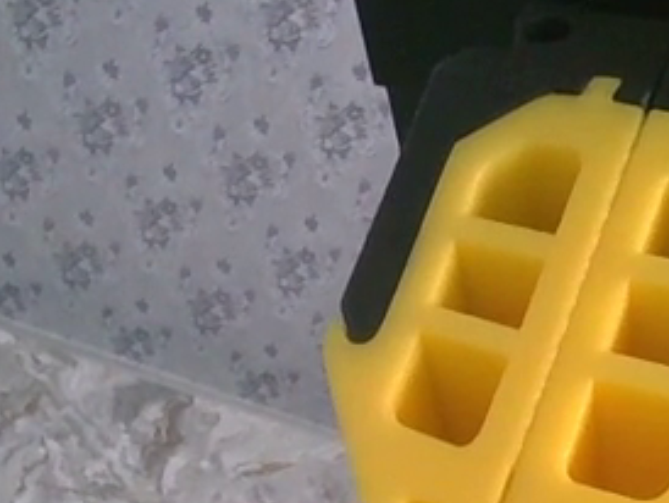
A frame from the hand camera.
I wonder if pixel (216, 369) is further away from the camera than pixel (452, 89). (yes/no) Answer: Yes
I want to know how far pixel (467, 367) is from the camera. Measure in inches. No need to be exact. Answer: 4 inches
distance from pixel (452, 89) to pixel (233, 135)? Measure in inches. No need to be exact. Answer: 26 inches
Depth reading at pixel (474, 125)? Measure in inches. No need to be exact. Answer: 4 inches
